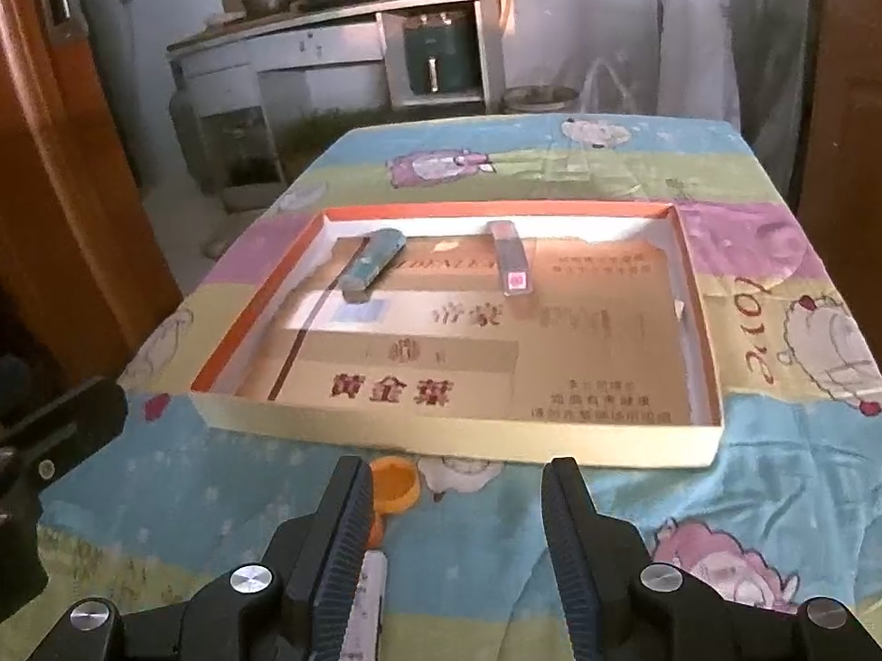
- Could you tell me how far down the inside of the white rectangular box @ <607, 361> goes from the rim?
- 2.5 centimetres.
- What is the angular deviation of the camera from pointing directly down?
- 51°.
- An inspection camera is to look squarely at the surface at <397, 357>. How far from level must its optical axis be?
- 83°.
